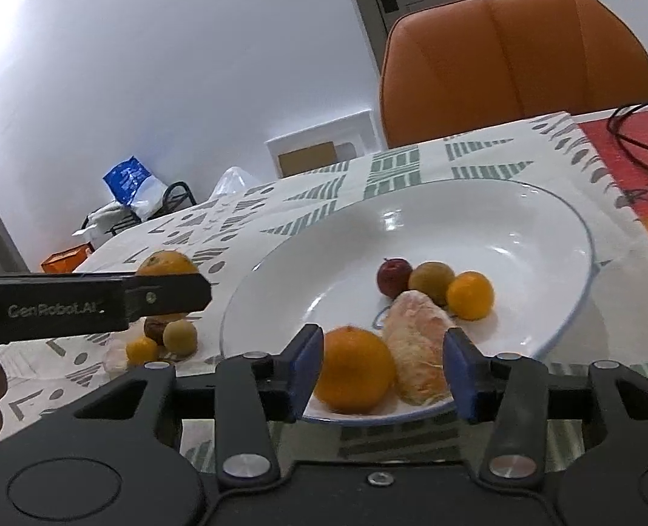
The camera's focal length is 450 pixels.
(1) Is the spot at pixel x=233, y=127 less than 100 inches away from where the picture was taken?
Solution: yep
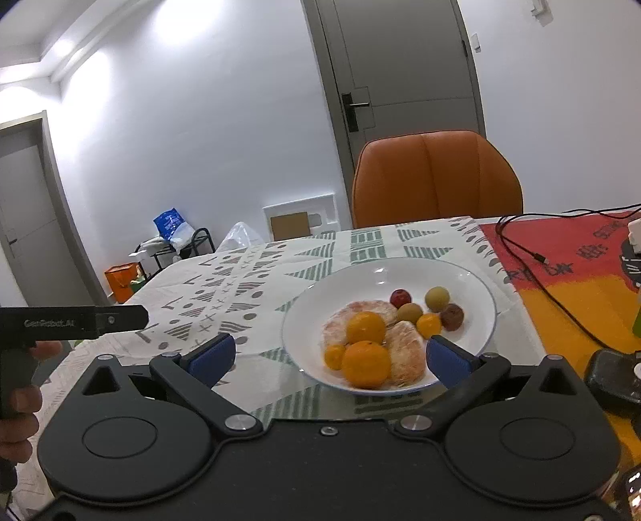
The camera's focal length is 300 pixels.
(2) Is the spot at pixel x=504, y=91 less than 20 inches away from where the picture was taken?
Solution: nope
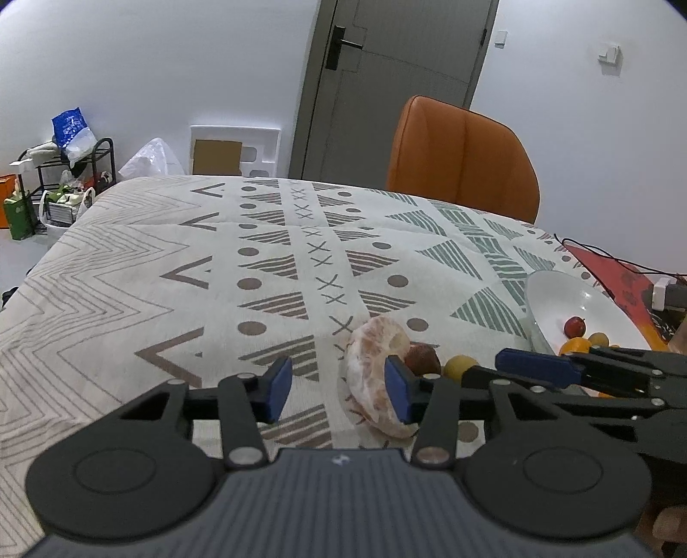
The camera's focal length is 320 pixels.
(3) Is the spot at pixel x=343, y=249 less than 30 inches away from where the picture was taken?
Solution: yep
